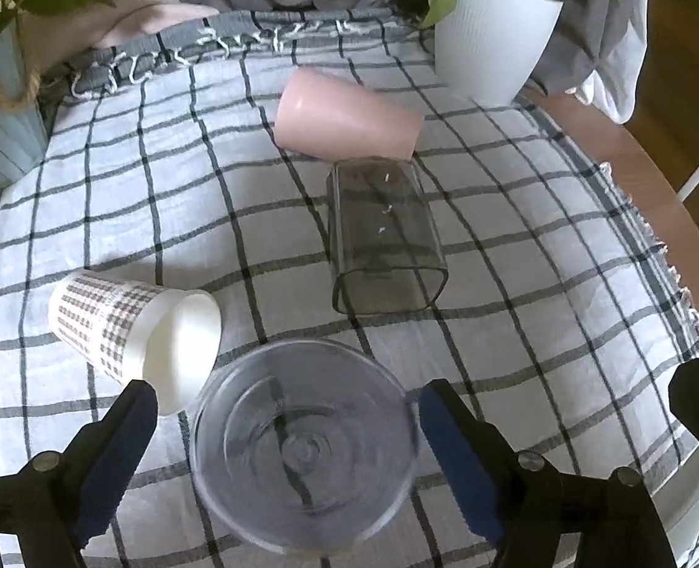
What is the distance between the camera and the spot at pixel column 7, row 219?
10 in.
Please determine whether the spot at pixel column 161, row 448 is closer to the camera than the spot at pixel column 250, row 370.
No.
From this vantage point, how far off is the spot at pixel column 100, row 39?
13 in.
29 in — is the spot at pixel column 161, row 141 closer than that to the camera?
Yes.
How far away does the spot at pixel column 221, row 56 sit from the point where this was shot?
15 in.
Along the viewing direction, how far away is the spot at pixel column 257, row 94?
14 in.
Measure the straight-line distance from the spot at pixel column 250, row 370 to the spot at pixel column 161, row 448.
6 in.
